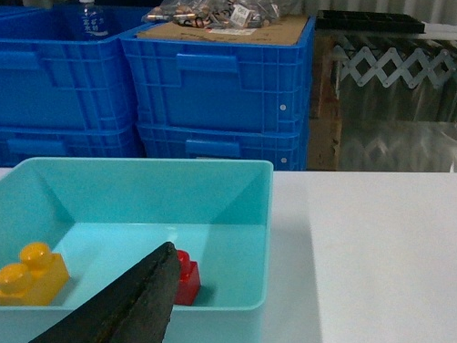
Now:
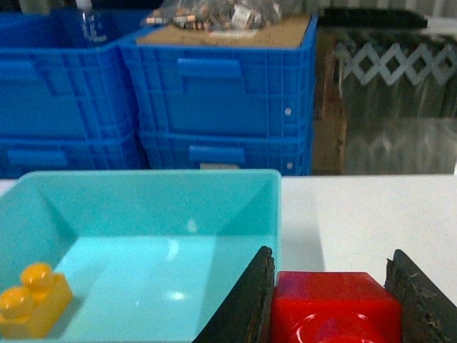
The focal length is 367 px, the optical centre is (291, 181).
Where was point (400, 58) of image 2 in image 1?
[396, 62]
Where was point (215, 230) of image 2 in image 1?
[208, 218]
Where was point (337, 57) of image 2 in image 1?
[334, 59]
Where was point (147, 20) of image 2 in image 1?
[148, 17]
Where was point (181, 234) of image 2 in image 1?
[175, 222]
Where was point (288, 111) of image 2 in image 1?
[283, 107]
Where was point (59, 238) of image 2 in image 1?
[57, 222]
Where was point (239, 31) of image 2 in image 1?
[238, 29]
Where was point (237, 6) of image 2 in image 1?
[236, 6]
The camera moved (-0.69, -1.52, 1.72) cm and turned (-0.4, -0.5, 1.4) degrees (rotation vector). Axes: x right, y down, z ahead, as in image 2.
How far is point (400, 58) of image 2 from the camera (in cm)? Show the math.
In image 1: (396, 62)
Lens distortion: small
Without the rotation = (396, 62) rotated by (0.4, 0.5, -1.4) degrees = (397, 56)
Disparity in x = 397 − 400 = -3 px, too small to triangulate
Estimated depth ≈ 149.1 cm
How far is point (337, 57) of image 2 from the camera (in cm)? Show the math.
In image 1: (334, 59)
Lens distortion: small
Without the rotation = (334, 59) rotated by (0.4, 0.5, -1.4) degrees = (334, 55)
Disparity in x = 334 − 337 = -3 px, too small to triangulate
Estimated depth ≈ 143.9 cm
